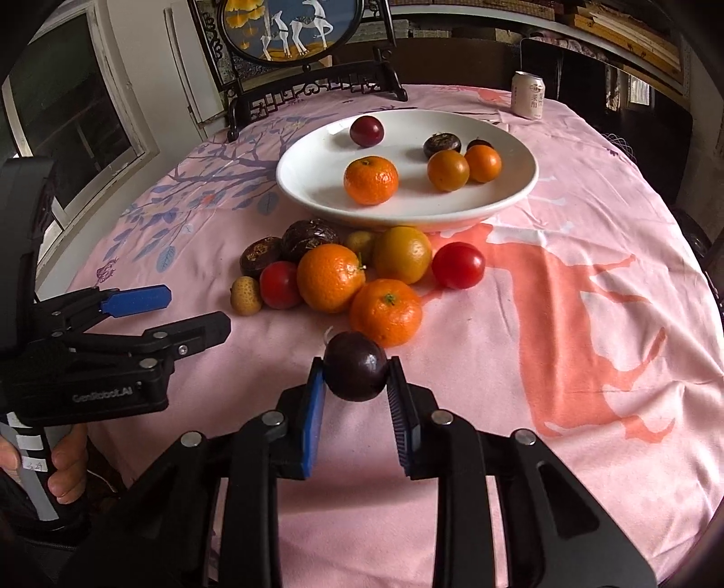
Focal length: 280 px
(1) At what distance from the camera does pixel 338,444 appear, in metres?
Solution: 0.12m
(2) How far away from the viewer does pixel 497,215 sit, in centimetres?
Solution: 21cm
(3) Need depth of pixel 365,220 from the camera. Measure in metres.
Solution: 0.17m
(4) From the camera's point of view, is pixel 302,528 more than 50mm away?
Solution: yep
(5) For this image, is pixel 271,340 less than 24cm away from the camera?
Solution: yep
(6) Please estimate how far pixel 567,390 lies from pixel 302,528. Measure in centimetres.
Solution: 15cm
